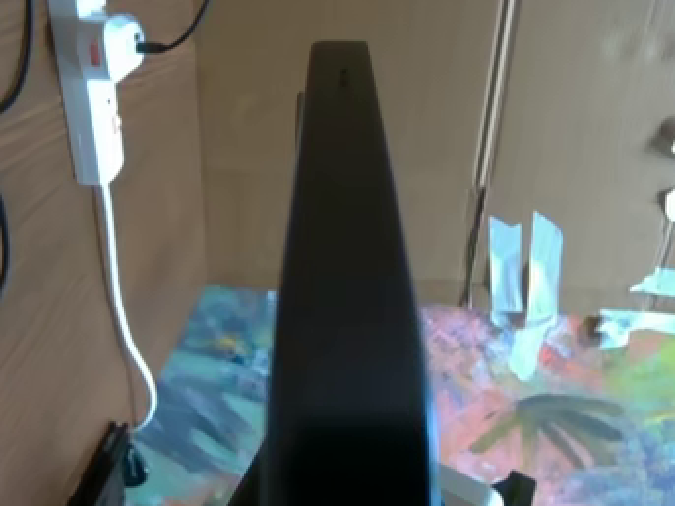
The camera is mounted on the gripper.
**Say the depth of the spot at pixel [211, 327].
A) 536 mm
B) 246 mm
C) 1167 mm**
C

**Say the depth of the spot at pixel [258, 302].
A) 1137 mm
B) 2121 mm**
A

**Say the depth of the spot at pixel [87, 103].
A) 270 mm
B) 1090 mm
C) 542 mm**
C

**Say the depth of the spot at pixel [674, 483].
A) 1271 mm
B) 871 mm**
A

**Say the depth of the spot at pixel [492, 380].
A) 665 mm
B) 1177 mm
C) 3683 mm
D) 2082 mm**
B

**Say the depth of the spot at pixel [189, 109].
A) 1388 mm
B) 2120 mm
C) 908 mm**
C

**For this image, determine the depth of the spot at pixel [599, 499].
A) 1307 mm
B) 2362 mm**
A

